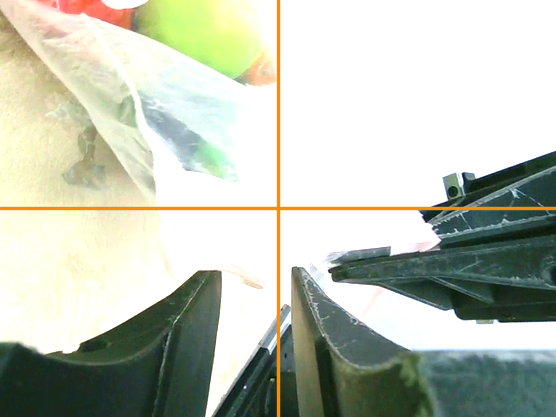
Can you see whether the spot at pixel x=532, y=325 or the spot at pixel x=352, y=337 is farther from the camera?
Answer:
the spot at pixel x=532, y=325
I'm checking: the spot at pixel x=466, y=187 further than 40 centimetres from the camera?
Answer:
no
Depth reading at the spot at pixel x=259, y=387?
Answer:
about 40.7 centimetres
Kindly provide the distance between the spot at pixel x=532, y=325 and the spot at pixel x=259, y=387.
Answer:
about 43.8 centimetres
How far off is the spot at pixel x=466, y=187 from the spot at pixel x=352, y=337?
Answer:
about 15.2 centimetres
